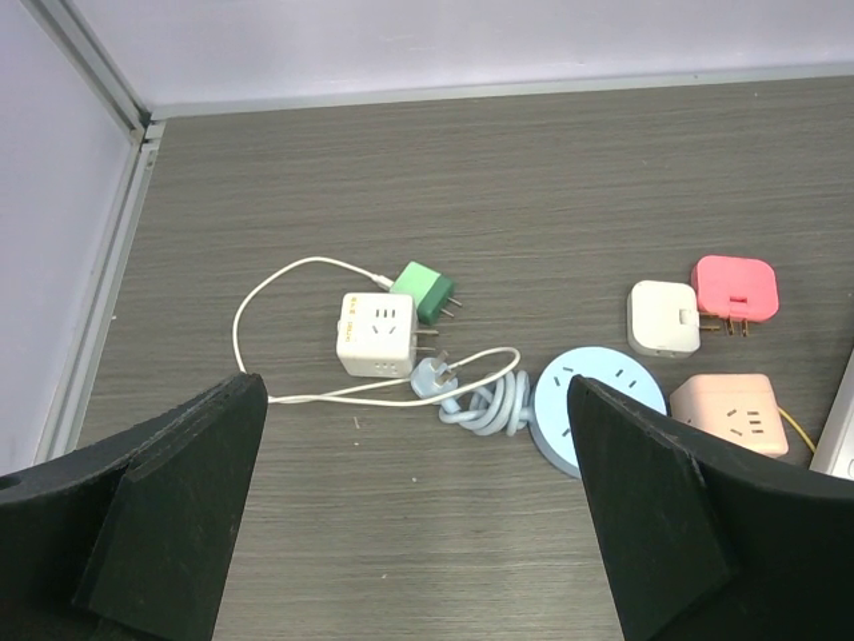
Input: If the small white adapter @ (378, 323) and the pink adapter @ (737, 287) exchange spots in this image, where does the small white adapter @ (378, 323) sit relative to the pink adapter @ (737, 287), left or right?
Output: Right.
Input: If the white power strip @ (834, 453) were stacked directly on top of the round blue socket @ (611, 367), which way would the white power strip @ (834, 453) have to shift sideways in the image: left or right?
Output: Left.
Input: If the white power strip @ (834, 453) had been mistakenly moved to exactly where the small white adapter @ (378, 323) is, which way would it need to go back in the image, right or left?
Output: Right.
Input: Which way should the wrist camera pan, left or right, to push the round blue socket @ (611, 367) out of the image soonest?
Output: Left.
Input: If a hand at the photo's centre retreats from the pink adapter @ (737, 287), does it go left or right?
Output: Left.
